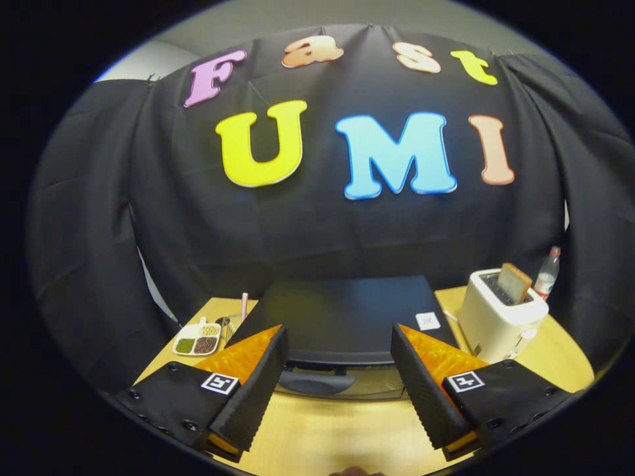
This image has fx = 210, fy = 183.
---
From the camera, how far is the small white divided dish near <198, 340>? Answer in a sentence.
From the look of it, the small white divided dish near <198, 340> is 0.424m from the camera.

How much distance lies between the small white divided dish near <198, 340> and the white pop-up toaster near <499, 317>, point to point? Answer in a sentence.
A string stretched from the small white divided dish near <198, 340> to the white pop-up toaster near <499, 317> would measure 0.685m.

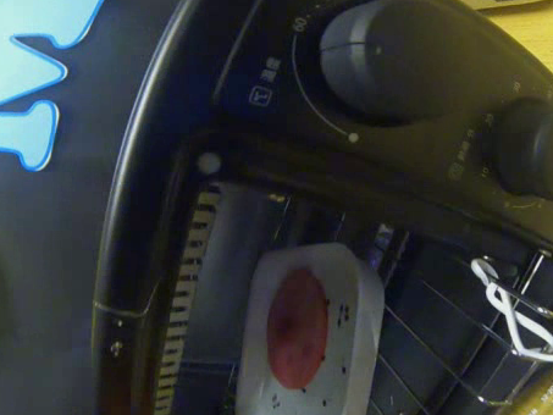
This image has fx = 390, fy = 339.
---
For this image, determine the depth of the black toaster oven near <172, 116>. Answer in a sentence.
The distance from the camera to the black toaster oven near <172, 116> comes out to 0.086m.

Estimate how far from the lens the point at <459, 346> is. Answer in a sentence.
The camera is separated from the point at <459, 346> by 0.154m.

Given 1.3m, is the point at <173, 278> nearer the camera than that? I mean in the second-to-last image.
Yep.

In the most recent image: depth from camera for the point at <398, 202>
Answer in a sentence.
The depth of the point at <398, 202> is 0.107m.

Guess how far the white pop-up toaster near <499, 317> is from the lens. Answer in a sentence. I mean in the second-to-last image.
Measured from the camera, the white pop-up toaster near <499, 317> is 0.253m away.

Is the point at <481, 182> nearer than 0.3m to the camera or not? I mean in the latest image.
Yep.

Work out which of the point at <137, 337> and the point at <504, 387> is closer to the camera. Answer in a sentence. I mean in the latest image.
When the point at <137, 337> and the point at <504, 387> are compared by distance to the camera, the closer is the point at <137, 337>.

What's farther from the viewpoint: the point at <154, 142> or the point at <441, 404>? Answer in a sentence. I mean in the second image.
Of the point at <154, 142> and the point at <441, 404>, the one sitting further away is the point at <441, 404>.

